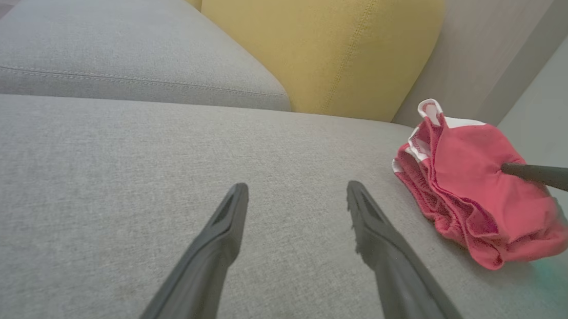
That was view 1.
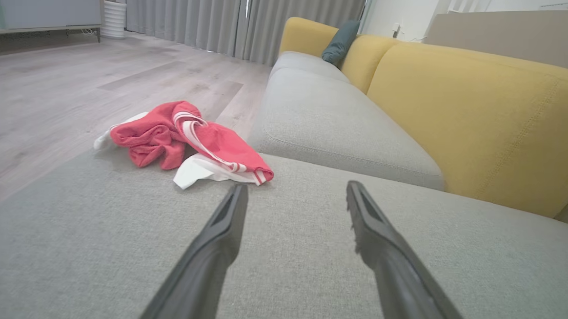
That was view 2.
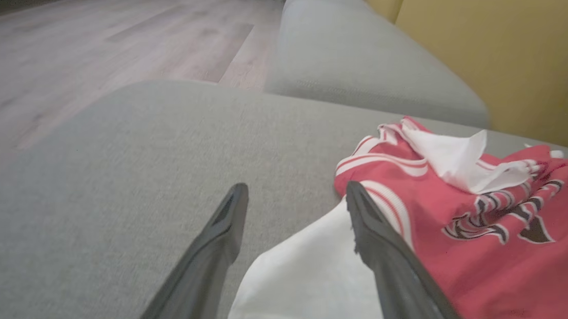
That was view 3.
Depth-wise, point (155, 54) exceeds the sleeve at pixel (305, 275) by 125 cm.
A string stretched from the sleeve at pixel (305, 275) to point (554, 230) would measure 26 cm.
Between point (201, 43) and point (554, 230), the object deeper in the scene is point (201, 43).
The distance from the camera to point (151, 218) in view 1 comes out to 15 cm.
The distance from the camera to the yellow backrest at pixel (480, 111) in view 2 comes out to 66 cm.
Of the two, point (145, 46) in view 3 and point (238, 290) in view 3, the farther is point (145, 46) in view 3.
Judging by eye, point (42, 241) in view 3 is 17 cm from the camera.
